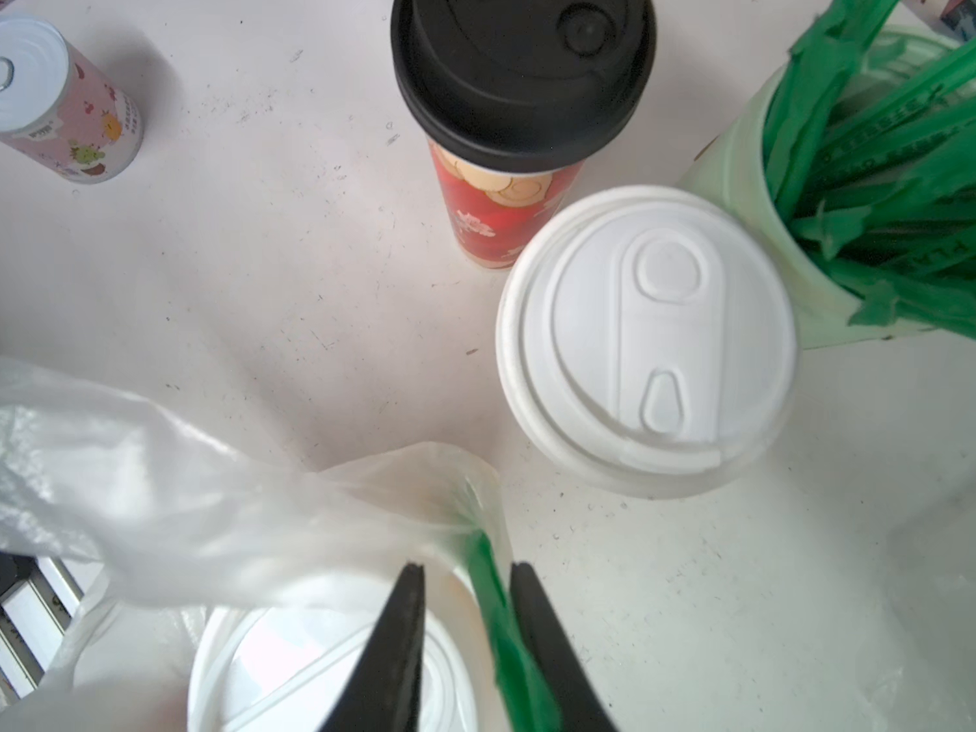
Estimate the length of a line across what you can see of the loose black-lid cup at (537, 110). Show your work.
Real size ≈ 7.4 cm
Opposite edges: (409, 110), (634, 110)
Size in the image = 634 − 409 = 225 px
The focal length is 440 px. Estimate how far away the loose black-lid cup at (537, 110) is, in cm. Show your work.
Depth = focal length × real size / size in the image = 440 × 7.4 / 225 = 14.5 cm
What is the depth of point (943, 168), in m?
0.109
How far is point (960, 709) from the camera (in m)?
0.271
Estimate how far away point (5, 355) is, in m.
0.303
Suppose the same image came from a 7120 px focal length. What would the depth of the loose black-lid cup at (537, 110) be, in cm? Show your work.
Depth = focal length × real size / size in the image = 7120 × 7.4 / 225 = 234.2 cm
